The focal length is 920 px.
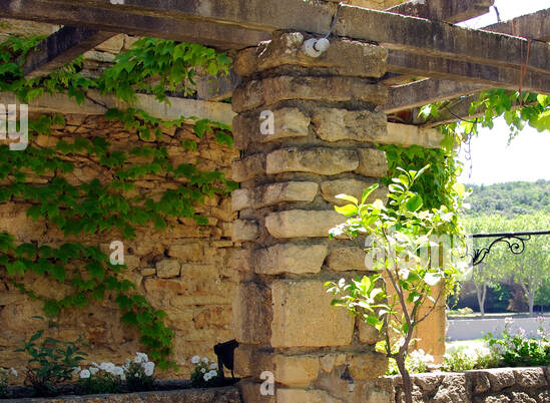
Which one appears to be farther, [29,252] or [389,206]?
[29,252]

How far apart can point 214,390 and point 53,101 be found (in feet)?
11.0

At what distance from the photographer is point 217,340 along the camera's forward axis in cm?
767

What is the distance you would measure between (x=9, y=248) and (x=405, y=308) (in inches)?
153

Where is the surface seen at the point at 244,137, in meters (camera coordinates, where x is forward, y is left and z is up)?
(4.60, 0.14, 0.30)

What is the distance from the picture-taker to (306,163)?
4243mm

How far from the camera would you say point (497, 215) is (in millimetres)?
33686

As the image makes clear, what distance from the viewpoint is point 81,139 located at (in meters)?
7.24

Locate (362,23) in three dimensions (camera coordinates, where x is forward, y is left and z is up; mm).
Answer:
(4427, -416, 830)

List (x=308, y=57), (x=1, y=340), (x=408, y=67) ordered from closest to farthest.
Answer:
(x=308, y=57), (x=408, y=67), (x=1, y=340)

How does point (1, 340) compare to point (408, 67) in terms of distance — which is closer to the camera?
point (408, 67)

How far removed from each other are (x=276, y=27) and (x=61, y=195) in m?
3.37

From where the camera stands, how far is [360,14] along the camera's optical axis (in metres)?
4.43

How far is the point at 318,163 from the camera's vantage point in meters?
4.25

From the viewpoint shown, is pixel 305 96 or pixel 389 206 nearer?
pixel 305 96

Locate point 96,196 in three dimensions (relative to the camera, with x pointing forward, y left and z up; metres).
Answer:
(7.26, 1.31, 0.02)

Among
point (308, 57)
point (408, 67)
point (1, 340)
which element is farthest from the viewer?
point (1, 340)

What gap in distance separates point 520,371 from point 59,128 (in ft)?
12.7

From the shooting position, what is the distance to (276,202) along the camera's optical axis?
4.30 meters

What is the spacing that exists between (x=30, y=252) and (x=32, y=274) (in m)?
0.19

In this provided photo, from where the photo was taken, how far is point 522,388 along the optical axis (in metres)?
5.33

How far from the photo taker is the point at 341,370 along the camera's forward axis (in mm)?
4215

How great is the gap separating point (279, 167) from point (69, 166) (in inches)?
128
